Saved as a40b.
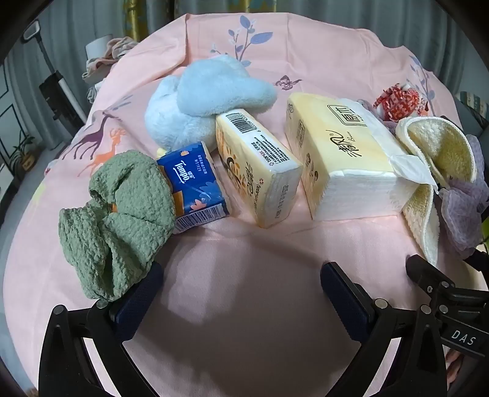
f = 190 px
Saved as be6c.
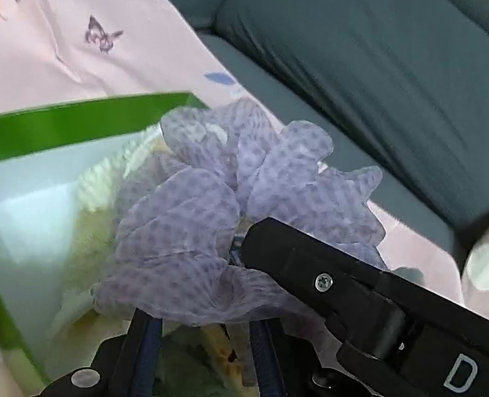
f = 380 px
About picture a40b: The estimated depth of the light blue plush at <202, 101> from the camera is 11.0 cm.
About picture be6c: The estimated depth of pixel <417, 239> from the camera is 41.9 cm.
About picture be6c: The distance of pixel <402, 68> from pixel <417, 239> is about 30.7 cm.
